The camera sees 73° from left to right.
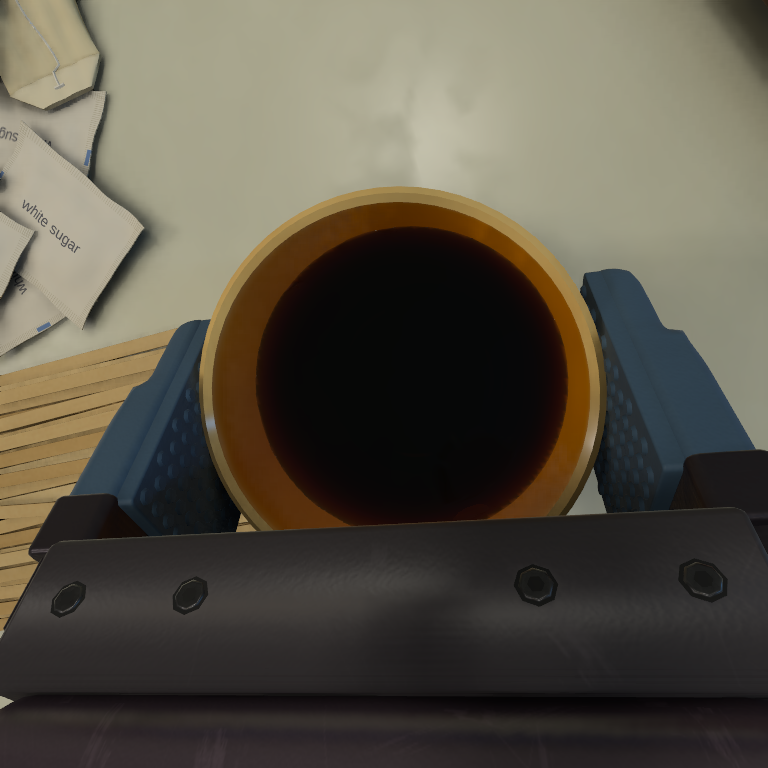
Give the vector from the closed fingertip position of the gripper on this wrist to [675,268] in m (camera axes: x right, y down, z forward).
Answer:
(0.097, -0.033, 0.047)

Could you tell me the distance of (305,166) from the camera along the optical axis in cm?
19.5

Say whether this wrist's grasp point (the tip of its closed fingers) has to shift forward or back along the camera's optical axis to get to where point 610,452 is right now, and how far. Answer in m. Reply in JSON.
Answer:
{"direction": "back", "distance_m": 0.029}

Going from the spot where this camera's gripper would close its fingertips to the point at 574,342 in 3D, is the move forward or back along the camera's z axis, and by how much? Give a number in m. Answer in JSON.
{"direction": "back", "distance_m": 0.019}

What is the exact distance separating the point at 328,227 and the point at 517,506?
0.080 metres

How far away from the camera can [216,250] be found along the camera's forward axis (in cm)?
20.3

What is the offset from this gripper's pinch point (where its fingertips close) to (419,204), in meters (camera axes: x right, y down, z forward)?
(0.003, -0.029, -0.028)

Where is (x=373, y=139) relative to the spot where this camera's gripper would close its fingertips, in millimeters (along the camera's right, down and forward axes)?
(-8, -83, 59)

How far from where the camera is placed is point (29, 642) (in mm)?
66

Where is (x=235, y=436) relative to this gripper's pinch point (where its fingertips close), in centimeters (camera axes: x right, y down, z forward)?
(-4.0, 2.0, -0.9)

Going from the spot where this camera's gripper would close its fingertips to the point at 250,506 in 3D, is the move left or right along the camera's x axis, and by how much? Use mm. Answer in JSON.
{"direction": "left", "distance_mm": 34}

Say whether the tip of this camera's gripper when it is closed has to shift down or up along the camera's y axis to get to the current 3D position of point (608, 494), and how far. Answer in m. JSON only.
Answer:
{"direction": "down", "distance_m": 0.030}

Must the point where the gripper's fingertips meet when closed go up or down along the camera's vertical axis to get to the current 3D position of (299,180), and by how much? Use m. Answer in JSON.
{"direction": "up", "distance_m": 0.070}

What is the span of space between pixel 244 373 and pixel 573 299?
80 millimetres

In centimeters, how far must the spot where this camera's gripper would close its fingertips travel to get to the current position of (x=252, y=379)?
4.0

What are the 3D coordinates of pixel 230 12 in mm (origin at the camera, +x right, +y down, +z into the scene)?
(-58, -141, 194)

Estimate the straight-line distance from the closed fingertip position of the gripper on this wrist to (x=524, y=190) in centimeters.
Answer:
9.3

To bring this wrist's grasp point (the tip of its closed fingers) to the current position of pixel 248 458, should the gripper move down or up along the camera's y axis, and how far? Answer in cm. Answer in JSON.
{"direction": "down", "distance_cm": 2.5}

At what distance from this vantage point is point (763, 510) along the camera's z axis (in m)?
0.066

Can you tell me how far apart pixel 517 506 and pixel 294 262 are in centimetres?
8.1
